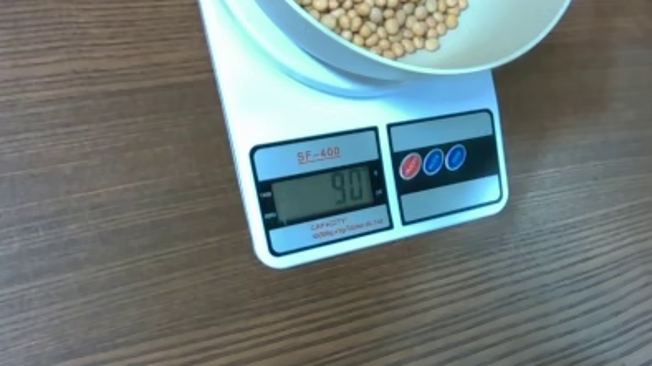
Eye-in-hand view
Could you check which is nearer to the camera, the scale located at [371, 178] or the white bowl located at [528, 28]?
white bowl
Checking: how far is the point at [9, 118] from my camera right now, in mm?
262
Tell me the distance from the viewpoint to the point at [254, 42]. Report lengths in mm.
261
